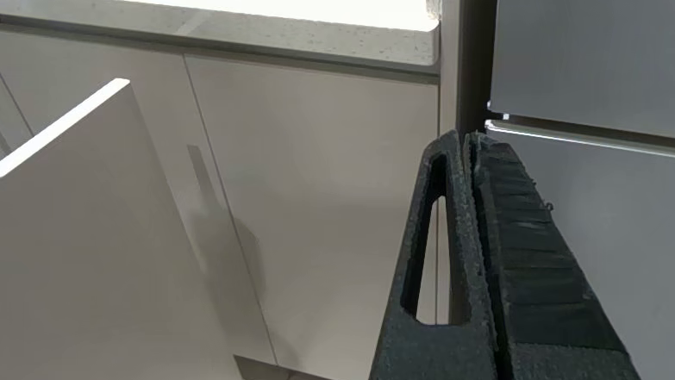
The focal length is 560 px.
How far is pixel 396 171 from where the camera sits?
0.67 metres

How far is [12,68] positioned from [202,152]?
0.916 feet

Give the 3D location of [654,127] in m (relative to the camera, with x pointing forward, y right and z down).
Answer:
(0.428, 0.263, -0.051)

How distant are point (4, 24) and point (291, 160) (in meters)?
0.40

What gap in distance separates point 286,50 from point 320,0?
65 mm

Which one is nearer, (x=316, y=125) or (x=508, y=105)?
(x=508, y=105)

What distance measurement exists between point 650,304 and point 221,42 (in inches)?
21.33

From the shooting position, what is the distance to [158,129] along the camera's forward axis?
2.568 feet

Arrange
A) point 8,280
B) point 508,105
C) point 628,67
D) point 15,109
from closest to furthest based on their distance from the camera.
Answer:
point 628,67 → point 508,105 → point 8,280 → point 15,109

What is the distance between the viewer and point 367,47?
56.2 centimetres

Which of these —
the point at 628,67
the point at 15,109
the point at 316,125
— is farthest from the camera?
the point at 15,109

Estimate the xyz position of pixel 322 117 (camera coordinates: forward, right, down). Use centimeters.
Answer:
(65.8, -1.6, -8.4)

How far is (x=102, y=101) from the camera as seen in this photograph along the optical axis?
631mm

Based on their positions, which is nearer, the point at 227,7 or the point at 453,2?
the point at 453,2

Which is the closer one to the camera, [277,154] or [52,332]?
[52,332]

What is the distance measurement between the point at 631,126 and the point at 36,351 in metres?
0.62

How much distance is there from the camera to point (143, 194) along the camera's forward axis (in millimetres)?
710

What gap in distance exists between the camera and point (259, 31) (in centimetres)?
60.1

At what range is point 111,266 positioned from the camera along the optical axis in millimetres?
688

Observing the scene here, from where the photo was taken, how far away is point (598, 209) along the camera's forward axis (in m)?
0.49

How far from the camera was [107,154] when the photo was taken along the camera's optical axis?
0.65 metres

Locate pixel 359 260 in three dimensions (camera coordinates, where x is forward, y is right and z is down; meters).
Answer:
(0.796, 0.033, 0.100)

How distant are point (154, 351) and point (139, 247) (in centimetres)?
16.0
